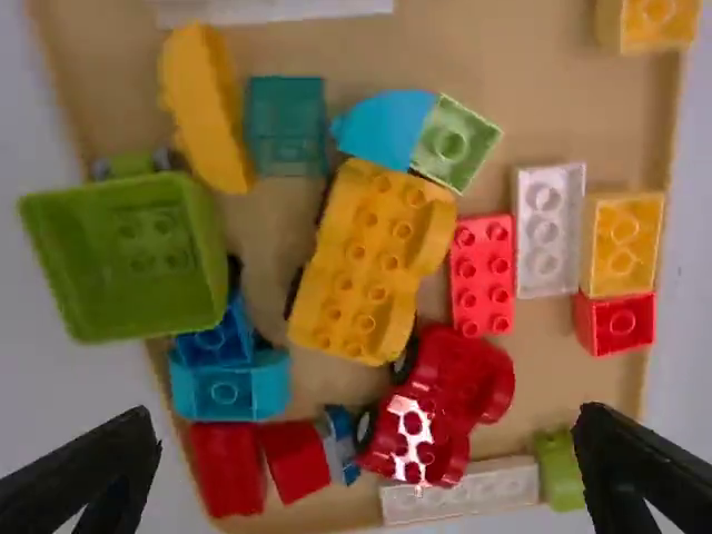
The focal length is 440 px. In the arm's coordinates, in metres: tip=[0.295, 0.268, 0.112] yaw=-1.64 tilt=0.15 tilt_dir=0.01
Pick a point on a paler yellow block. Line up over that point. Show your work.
Paler yellow block: pixel (386, 228)
Going straight down, the gripper lands at: (369, 273)
Gap right in the picture ~ 0.008 m
Gap up in the picture ~ 0.022 m
Picture right, in the arm's axes = (cos(yaw), sin(yaw)) = (cos(-1.64), sin(-1.64)) = (-0.069, -0.998)
Picture up, in the arm's axes = (-sin(yaw), cos(yaw)) = (0.998, -0.069)
Move = gap right * picture right + gap up * picture up = 0.008 * (-0.069, -0.998) + 0.022 * (0.998, -0.069) = (0.021, -0.010) m
Goal = tip + move = (0.295, 0.268) + (0.021, -0.010) = (0.316, 0.258) m
Length of the move = sqrt(0.021**2 + (-0.010)**2) = 0.023 m
Lined up before the move (within 0.02 m)? 0.023 >= 0.02, so no
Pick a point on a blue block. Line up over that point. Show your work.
Blue block: pixel (379, 130)
Going straight down, the gripper lands at: (369, 273)
Gap right in the picture ~ 0.005 m
Gap up in the picture ~ 0.063 m
Picture right, in the arm's axes = (cos(yaw), sin(yaw)) = (cos(-1.64), sin(-1.64)) = (-0.069, -0.998)
Picture up, in the arm's axes = (-sin(yaw), cos(yaw)) = (0.998, -0.069)
Move = gap right * picture right + gap up * picture up = 0.005 * (-0.069, -0.998) + 0.063 * (0.998, -0.069) = (0.063, -0.009) m
Goal = tip + move = (0.295, 0.268) + (0.063, -0.009) = (0.358, 0.259) m
Length of the move = sqrt(0.063**2 + (-0.009)**2) = 0.064 m
Lined up before the move (within 0.02 m)? 0.064 >= 0.02, so no
